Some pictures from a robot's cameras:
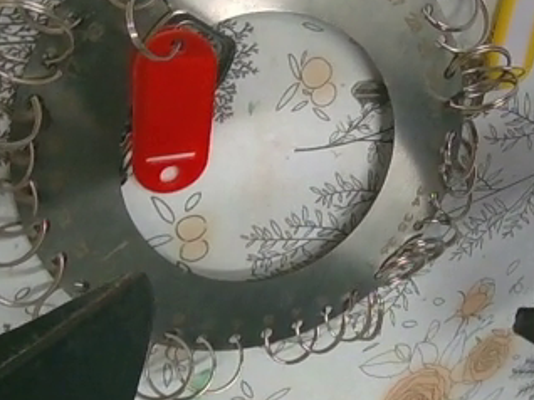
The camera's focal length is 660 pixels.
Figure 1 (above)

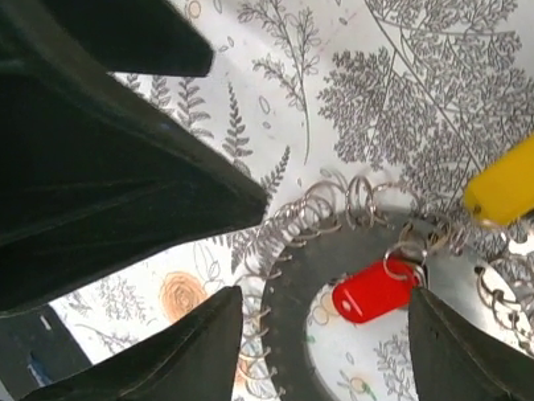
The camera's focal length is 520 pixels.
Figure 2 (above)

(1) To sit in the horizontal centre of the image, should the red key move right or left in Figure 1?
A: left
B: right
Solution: B
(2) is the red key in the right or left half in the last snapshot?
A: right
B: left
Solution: A
